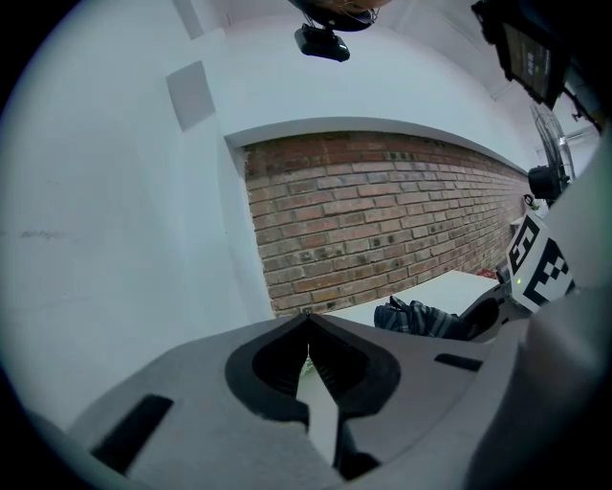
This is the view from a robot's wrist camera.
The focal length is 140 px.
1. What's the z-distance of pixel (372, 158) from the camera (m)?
0.609 meters
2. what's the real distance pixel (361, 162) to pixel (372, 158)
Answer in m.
0.067 meters
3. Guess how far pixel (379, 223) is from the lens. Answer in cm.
61.4 centimeters
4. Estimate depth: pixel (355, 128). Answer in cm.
52.8 centimeters
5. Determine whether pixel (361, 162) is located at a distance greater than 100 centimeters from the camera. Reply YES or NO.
NO
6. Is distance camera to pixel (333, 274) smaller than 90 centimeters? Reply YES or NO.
YES
